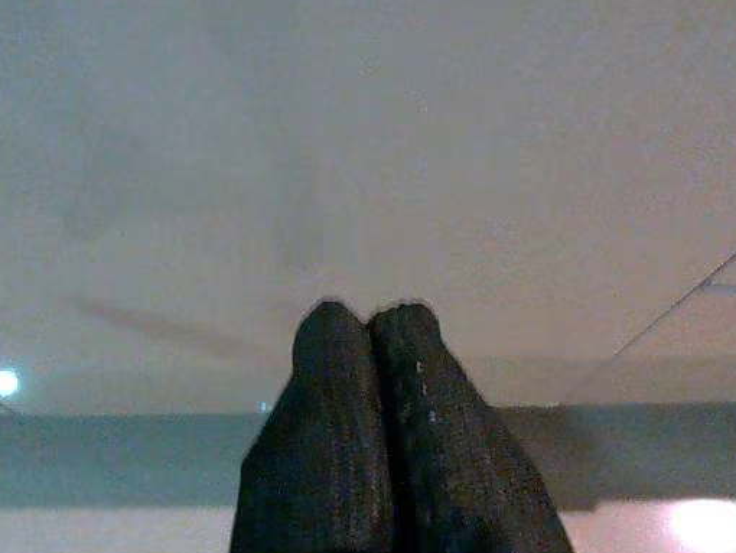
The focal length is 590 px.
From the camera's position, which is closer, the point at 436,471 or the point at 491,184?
the point at 436,471

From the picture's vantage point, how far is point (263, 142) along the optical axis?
21.9 centimetres

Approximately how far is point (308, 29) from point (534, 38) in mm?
70

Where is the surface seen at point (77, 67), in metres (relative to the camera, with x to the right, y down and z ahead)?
(-0.095, -0.068, 0.183)

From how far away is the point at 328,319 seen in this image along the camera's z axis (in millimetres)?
84

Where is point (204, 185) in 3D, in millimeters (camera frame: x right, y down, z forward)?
(-70, -39, 243)

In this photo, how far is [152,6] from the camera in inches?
6.49

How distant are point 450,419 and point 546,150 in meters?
0.185

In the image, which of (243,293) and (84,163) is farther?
(243,293)

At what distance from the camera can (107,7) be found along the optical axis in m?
0.165

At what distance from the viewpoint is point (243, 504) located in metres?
0.062

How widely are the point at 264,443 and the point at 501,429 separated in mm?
28

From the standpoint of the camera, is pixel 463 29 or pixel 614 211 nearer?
pixel 463 29

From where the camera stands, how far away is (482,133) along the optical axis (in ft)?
0.722

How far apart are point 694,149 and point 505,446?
0.213 m

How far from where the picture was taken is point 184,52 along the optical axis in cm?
18.0

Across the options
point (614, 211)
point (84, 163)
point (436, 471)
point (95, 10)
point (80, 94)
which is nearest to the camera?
point (436, 471)

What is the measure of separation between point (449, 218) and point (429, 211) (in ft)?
0.038

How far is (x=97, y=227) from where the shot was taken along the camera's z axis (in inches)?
10.68

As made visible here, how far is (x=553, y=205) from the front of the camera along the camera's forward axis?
0.266 metres

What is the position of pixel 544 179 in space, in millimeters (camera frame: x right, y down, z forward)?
(74, -41, 247)

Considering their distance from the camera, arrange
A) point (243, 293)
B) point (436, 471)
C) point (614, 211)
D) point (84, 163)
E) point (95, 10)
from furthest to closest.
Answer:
point (243, 293) → point (614, 211) → point (84, 163) → point (95, 10) → point (436, 471)

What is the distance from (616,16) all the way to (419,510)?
17.0cm
